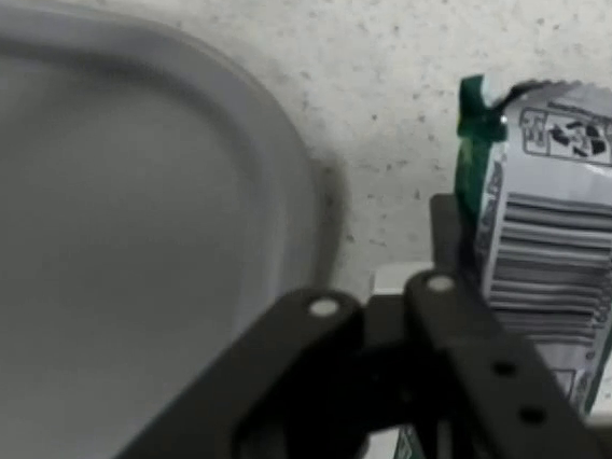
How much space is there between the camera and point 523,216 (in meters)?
0.146

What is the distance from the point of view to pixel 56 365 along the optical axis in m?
0.265

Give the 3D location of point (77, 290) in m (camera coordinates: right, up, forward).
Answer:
(-0.068, -0.018, 0.252)

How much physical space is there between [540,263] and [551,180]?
0.018m

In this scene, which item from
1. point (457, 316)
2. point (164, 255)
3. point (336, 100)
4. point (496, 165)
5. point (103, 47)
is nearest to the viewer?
point (457, 316)

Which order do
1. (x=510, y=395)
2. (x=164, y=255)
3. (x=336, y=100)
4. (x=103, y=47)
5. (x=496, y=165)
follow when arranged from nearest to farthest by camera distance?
(x=510, y=395), (x=496, y=165), (x=103, y=47), (x=336, y=100), (x=164, y=255)

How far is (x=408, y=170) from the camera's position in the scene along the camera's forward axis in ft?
0.754

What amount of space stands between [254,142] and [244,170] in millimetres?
21

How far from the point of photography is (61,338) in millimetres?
260

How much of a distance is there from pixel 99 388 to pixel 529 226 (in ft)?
0.558

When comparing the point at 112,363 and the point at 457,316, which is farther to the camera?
the point at 112,363

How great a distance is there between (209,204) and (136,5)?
0.059 meters

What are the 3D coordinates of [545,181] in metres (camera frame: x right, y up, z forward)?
(0.045, 0.009, 0.142)

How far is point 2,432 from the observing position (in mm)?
279

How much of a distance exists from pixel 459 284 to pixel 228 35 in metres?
0.117

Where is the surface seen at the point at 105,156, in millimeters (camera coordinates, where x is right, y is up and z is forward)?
(-56, 21, 231)

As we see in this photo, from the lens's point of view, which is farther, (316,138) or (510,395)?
(316,138)

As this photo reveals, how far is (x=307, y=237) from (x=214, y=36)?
61 millimetres

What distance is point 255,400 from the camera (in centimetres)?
10.3

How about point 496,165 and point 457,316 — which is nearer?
point 457,316

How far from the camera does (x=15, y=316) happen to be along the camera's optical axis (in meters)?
0.257

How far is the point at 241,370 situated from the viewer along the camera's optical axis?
0.358ft

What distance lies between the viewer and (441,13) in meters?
0.207
